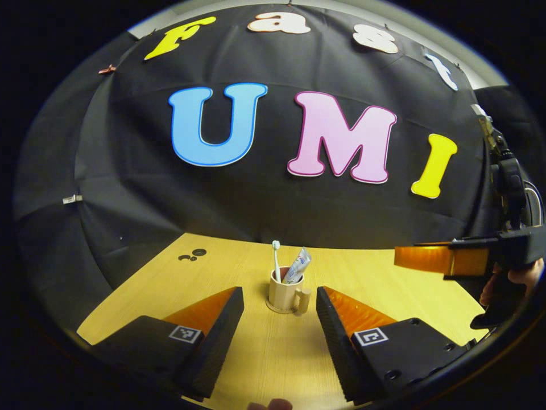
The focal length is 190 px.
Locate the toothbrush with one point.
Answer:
(276, 259)

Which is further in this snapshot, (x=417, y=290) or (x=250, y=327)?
(x=417, y=290)

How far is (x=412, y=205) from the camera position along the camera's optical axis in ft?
1.936

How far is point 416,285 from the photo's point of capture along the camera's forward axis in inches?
17.00

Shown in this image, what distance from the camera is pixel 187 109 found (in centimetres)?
49.4

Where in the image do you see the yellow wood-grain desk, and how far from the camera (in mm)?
(387, 285), 467 mm

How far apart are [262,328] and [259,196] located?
1.523 ft

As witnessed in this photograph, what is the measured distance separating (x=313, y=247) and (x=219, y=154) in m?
0.553

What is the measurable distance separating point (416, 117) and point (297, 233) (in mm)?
725

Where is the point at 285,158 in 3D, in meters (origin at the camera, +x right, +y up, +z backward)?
(0.037, 0.166, -0.554)

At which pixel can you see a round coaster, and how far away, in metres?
(278, 310), 0.383 metres

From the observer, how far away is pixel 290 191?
602 mm

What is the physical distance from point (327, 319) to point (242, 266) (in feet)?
1.695

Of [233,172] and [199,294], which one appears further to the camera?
[233,172]

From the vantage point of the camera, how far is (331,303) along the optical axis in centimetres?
11.5

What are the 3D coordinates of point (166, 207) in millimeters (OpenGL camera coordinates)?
(-443, -10, -664)

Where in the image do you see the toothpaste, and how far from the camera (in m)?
[298, 267], 0.378 m

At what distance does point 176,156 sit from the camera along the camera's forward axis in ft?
1.853

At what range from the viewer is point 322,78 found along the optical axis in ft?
1.461

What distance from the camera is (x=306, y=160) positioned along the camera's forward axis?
549mm
